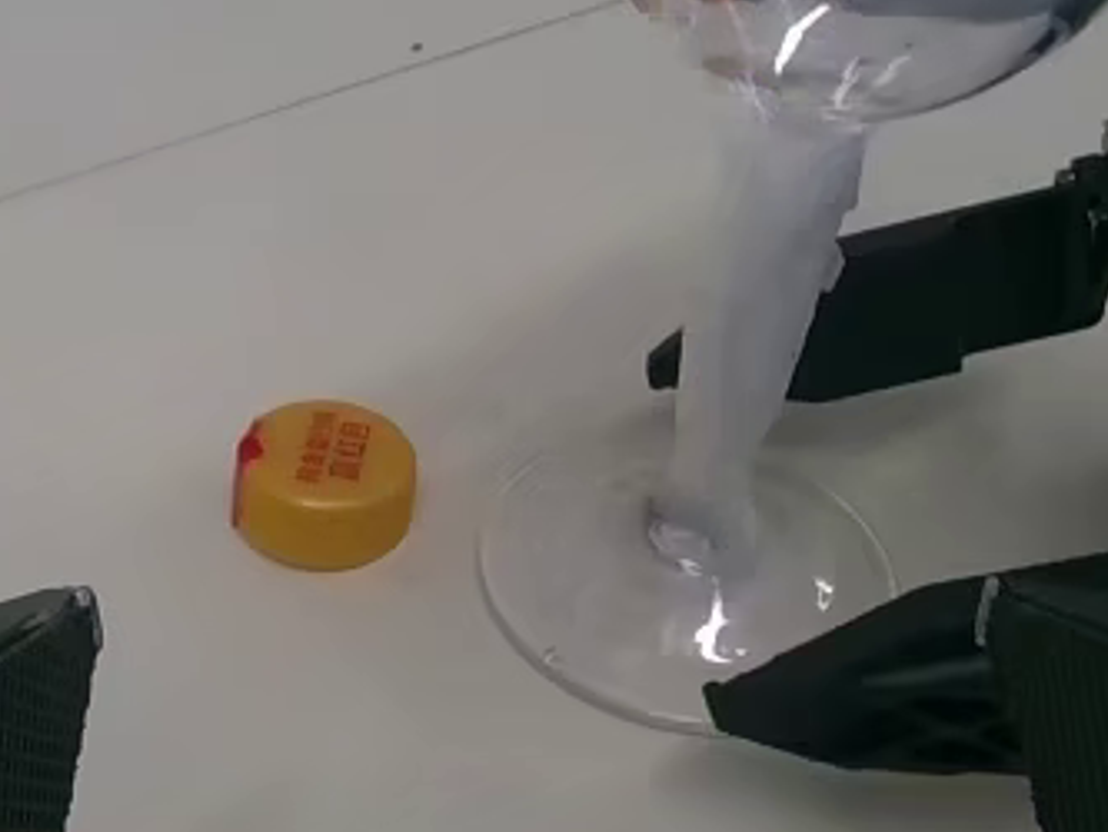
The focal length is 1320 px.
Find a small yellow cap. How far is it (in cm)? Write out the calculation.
Pixel: (327, 487)
Opposite edges: (234, 485), (417, 485)
Size in the image = 417 - 234 = 183 px
True size ≈ 2.9 cm
Depth = focal length * true size / size in the image = 1320 * 2.9 / 183 = 20.9 cm
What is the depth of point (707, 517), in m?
0.21
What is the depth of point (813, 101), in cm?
13.6
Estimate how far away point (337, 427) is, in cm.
21.6
